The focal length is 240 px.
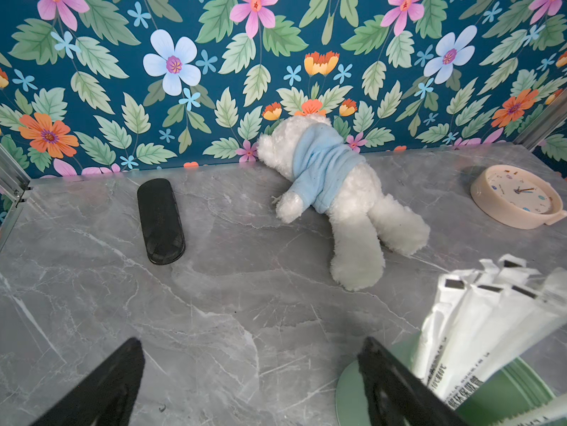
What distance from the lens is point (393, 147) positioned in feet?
1.968

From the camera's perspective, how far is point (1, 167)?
381 millimetres

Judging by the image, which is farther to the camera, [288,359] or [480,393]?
[288,359]

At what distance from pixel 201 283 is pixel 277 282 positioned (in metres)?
0.117

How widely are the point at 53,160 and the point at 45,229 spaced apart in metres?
0.138

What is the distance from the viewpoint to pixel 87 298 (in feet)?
1.015

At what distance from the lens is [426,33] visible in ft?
1.440

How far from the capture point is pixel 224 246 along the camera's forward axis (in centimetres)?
39.0

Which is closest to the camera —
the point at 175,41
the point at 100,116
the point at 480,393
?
the point at 480,393

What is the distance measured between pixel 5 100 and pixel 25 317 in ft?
1.052

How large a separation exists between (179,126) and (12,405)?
1.392 feet

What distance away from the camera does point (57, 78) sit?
32.9 cm

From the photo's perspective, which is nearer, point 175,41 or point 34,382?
point 34,382

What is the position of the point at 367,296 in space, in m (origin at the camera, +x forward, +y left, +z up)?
(0.376, -0.123, -0.119)

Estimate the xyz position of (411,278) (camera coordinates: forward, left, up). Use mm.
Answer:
(406, -199, -99)

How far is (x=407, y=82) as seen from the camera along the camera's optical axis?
0.492 meters

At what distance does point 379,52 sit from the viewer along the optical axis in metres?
0.437
